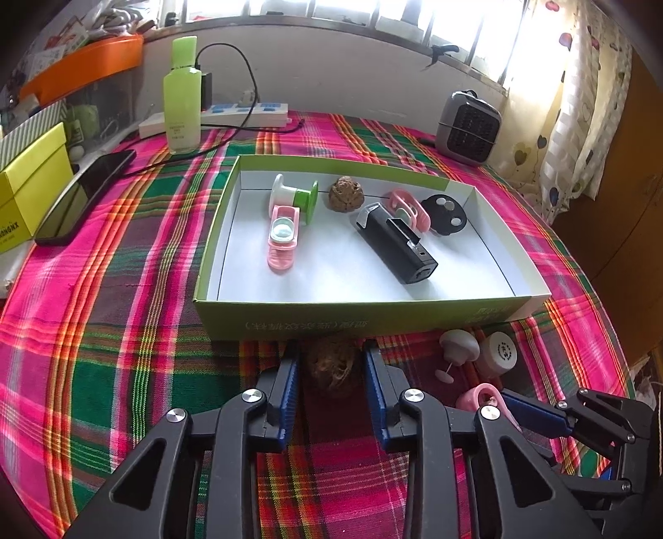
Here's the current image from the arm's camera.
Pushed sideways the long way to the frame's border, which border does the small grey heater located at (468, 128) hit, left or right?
left
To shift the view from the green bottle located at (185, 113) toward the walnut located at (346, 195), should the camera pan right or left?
right
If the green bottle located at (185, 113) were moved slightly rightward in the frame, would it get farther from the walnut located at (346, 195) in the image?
no
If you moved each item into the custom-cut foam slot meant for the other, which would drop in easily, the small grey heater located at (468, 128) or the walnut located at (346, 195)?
the walnut
